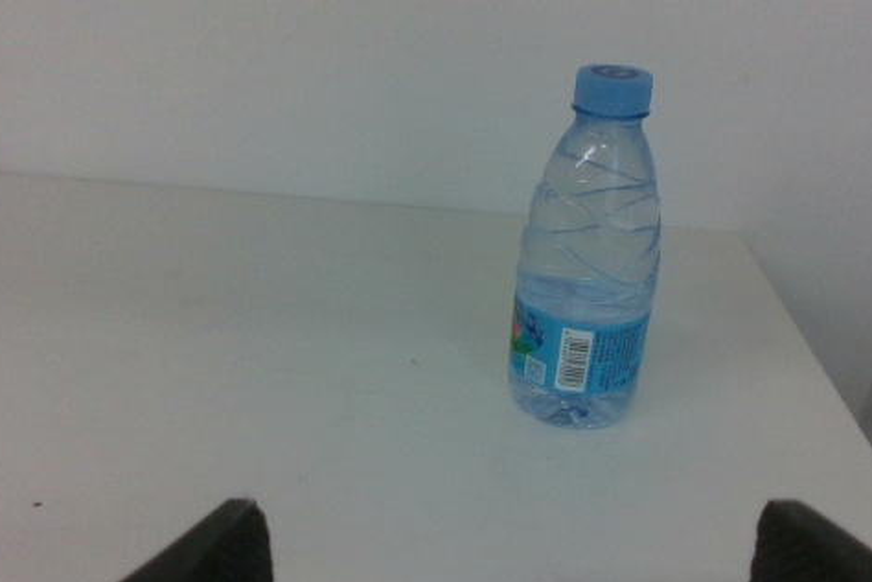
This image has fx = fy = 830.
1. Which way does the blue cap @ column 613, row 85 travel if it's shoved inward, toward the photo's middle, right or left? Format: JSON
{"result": "left"}
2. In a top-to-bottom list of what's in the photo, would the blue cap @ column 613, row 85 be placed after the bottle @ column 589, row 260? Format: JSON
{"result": "no"}
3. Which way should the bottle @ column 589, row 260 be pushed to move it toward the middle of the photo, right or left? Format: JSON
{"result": "left"}
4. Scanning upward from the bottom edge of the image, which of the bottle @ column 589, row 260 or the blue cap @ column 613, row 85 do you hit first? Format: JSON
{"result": "the bottle"}
